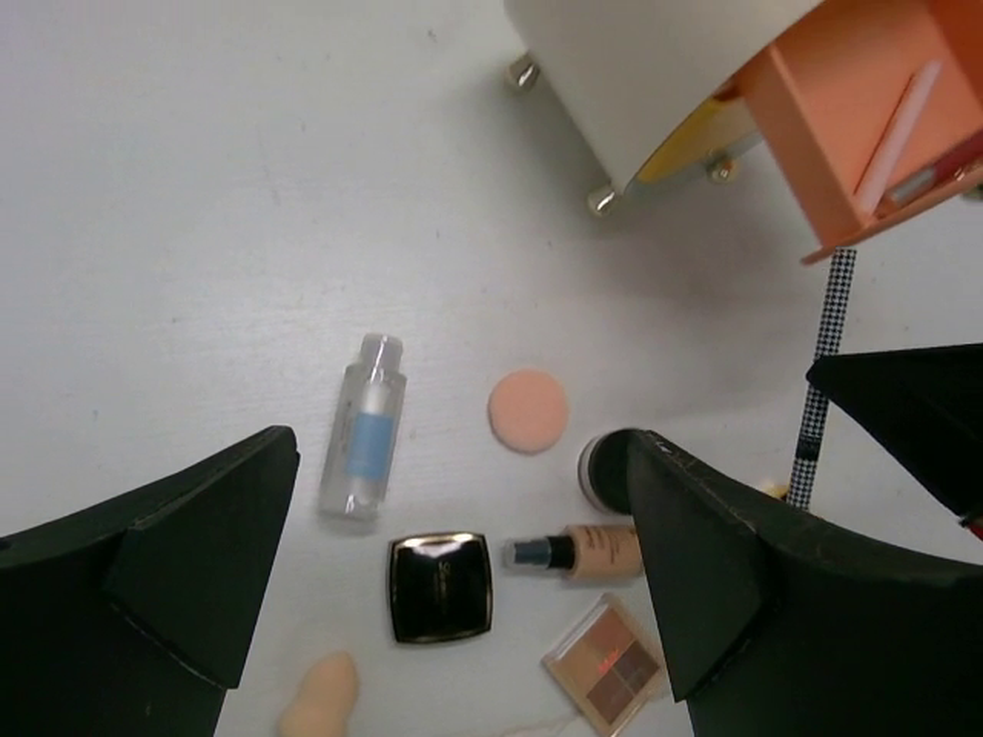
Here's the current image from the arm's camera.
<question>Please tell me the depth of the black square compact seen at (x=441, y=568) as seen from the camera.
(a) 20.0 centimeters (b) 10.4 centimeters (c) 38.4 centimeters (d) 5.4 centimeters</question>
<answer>(c) 38.4 centimeters</answer>
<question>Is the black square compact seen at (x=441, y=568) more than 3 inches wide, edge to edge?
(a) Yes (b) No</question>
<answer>(b) No</answer>
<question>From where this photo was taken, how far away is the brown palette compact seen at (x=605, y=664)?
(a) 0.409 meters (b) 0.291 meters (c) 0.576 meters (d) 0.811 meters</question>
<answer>(a) 0.409 meters</answer>
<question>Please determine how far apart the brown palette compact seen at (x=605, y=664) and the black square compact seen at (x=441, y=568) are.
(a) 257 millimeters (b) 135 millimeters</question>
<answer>(b) 135 millimeters</answer>
